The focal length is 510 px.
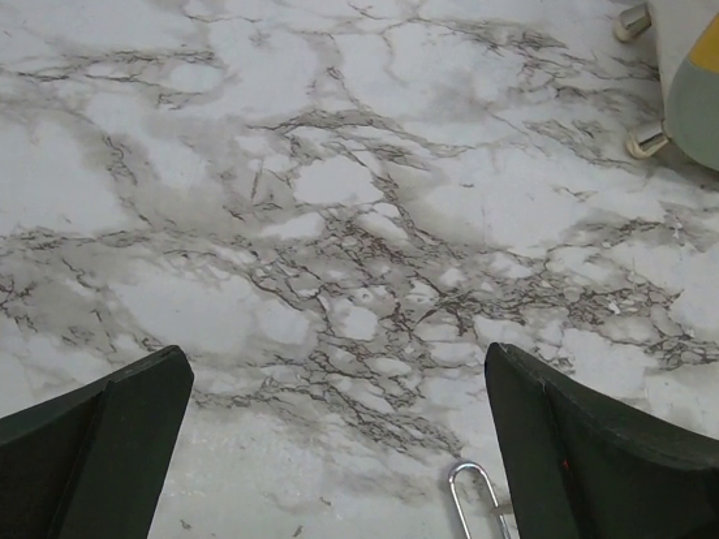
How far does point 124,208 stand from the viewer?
12.25 inches

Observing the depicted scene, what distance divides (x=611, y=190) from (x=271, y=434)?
0.968ft

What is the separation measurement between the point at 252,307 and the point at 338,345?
2.16 inches

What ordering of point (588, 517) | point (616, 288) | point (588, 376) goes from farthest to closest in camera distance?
point (616, 288)
point (588, 376)
point (588, 517)

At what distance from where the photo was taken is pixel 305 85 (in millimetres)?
372

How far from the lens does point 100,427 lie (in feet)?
0.316

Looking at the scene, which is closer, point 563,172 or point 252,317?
point 252,317

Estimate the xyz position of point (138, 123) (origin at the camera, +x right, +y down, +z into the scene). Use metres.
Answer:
(-0.145, -0.096, 0.338)

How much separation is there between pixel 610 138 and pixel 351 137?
0.204 m

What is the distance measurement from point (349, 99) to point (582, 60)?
20.8 centimetres

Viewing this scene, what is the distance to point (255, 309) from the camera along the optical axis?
0.976 feet

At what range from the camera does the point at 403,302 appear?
31.4 cm

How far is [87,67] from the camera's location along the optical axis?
1.149ft

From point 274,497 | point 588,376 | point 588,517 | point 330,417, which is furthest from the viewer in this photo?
point 588,376

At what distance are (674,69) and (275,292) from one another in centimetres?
28.0

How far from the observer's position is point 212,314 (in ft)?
0.960

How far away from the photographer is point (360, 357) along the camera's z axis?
29.5 cm

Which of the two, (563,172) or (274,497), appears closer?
(274,497)

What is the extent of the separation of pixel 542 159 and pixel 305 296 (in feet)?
0.676

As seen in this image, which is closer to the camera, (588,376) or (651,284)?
(588,376)

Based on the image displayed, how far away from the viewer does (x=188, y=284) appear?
298mm

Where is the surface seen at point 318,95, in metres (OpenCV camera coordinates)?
(-0.029, -0.124, 0.370)

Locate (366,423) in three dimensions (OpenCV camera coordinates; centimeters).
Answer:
(0.4, 8.6, 28.0)
